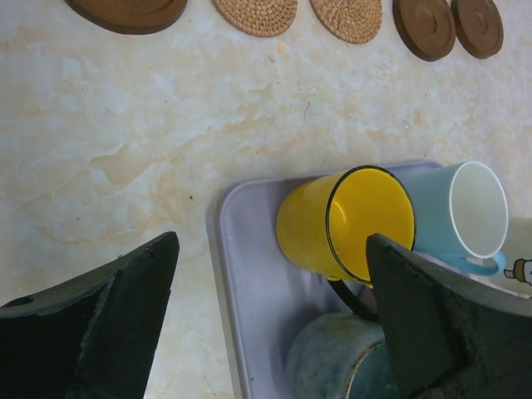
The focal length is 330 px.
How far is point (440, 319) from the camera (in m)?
0.084
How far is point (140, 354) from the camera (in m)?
0.109
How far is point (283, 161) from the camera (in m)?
0.311
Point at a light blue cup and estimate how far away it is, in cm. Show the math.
Position in the image: (459, 199)
Edges: (450, 166), (468, 272)
Apparent size = sqrt((468 - 450)^2 + (272 - 166)^2) = 108 px
Real size ≈ 9.3 cm
Distance from the camera = focal length * real size / apparent size = 330 * 9.3 / 108 = 28.4 cm
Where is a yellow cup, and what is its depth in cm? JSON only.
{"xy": [327, 218], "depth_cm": 22.1}
